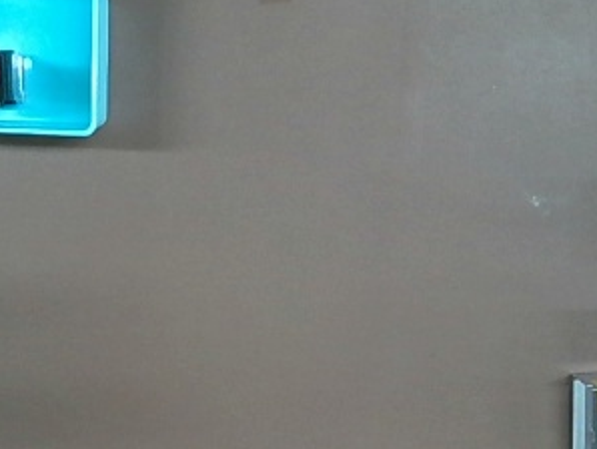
Input: How far away from the viewer does the spot at pixel (509, 245) sit? Use a full sentence.
Output: From the lens, the spot at pixel (509, 245) is about 584 mm away.
Input: Please give distance of the spot at pixel (351, 145) from the spot at pixel (421, 3). Reply in plain English.
Output: Straight-line distance, the spot at pixel (351, 145) to the spot at pixel (421, 3): 108 mm.
Input: distance from camera to the spot at pixel (421, 3)? Use a full sentence.
Output: The depth at the spot at pixel (421, 3) is 563 mm.
Input: Depth reading at the spot at pixel (73, 57)? Use a full sentence.
Output: From the viewpoint of this photo, the spot at pixel (73, 57) is 555 mm away.
Input: Quick one: depth of the spot at pixel (351, 145)? Use a full sentence.
Output: The spot at pixel (351, 145) appears at a camera distance of 570 mm.
